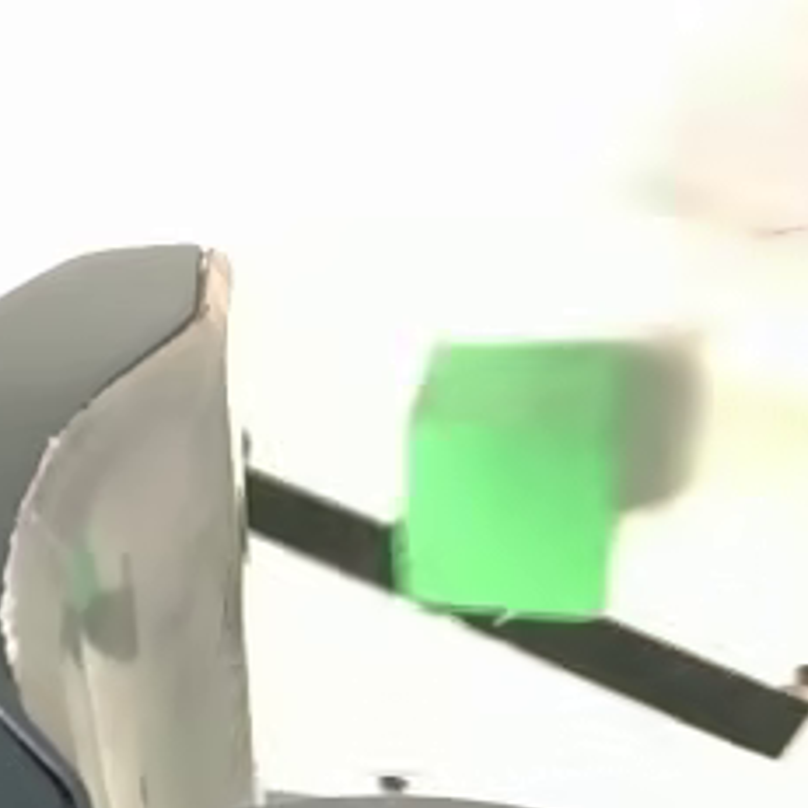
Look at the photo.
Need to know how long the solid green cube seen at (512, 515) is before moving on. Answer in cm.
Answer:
about 5.5 cm
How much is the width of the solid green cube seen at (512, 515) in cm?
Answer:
about 3.9 cm
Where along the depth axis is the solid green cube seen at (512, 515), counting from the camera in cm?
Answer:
about 25.5 cm
